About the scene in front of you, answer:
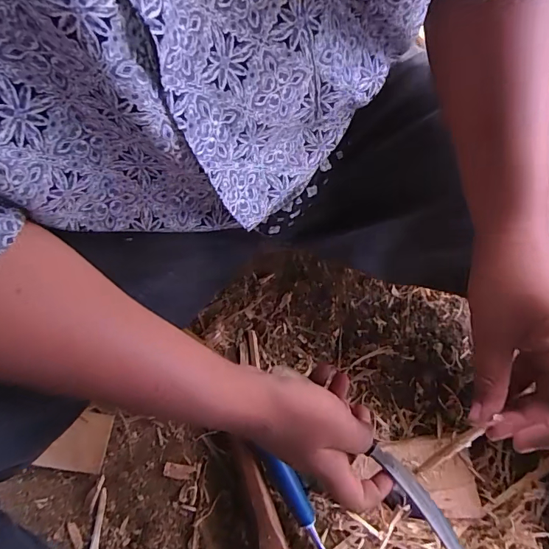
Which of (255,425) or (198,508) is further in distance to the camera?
(198,508)

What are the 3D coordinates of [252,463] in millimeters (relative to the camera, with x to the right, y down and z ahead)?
(-23, 199, 455)

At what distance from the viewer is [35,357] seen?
0.27 meters

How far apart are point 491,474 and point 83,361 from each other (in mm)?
473

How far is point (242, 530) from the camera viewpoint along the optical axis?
464mm

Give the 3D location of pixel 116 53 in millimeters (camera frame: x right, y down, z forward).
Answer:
(-66, -93, 183)

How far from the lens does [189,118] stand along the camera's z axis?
23.3 centimetres

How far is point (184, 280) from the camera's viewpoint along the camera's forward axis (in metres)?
0.40

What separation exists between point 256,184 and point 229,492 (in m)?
0.35

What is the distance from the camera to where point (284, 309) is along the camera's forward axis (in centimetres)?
53.4

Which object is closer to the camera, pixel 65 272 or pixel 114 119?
pixel 114 119

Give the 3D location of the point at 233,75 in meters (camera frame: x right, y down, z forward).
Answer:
(-0.022, -0.110, 0.240)

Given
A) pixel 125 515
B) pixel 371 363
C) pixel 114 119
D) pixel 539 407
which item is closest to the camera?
pixel 114 119

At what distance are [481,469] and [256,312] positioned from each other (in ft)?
1.07

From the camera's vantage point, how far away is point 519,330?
0.27 m

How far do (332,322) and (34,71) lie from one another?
41.6cm

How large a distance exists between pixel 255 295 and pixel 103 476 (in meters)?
0.26

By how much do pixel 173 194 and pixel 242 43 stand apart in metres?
0.10

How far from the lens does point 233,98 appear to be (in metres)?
0.24

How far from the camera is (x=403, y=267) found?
0.42 m

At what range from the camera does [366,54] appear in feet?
0.93

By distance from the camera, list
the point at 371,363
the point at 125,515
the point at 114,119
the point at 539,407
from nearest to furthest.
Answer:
the point at 114,119 < the point at 539,407 < the point at 125,515 < the point at 371,363

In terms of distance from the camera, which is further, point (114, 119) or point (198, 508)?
point (198, 508)
